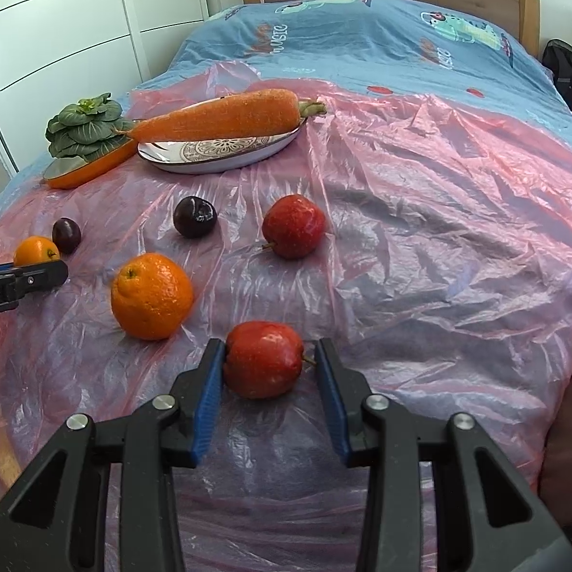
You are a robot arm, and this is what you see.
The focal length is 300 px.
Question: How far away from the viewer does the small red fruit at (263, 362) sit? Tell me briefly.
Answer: 10cm.

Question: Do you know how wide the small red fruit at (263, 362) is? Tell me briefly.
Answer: Probably around 3cm.

